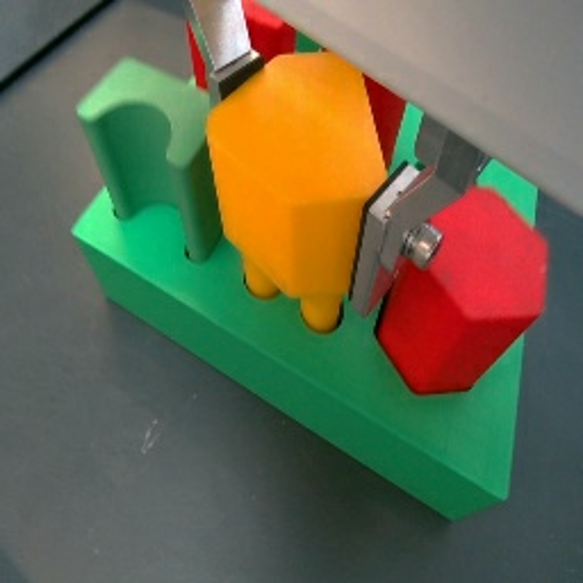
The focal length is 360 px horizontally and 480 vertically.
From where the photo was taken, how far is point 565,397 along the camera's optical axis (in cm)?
21.4

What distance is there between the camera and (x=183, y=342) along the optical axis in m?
0.211

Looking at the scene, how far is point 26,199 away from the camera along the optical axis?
266 millimetres

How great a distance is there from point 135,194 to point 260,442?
0.401ft

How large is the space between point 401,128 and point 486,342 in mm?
140

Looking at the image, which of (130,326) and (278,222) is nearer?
(278,222)

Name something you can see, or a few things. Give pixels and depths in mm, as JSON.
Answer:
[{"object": "bright green board", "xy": [206, 342], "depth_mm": 193}]

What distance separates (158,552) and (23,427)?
0.314 feet

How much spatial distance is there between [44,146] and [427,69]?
321 millimetres

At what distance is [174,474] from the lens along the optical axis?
19.0 centimetres

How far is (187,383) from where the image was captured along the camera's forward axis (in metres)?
0.211

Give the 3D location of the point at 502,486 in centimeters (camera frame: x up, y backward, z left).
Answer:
(-6.1, -14.6, -9.0)

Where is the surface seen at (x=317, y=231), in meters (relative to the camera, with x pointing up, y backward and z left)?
(0.016, -0.123, -0.011)

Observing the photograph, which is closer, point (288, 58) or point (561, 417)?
point (288, 58)

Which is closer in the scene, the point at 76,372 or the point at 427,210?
the point at 427,210

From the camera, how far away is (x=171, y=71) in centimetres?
33.5

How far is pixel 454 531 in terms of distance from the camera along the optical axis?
0.183 metres

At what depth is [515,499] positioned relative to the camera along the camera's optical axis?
190mm
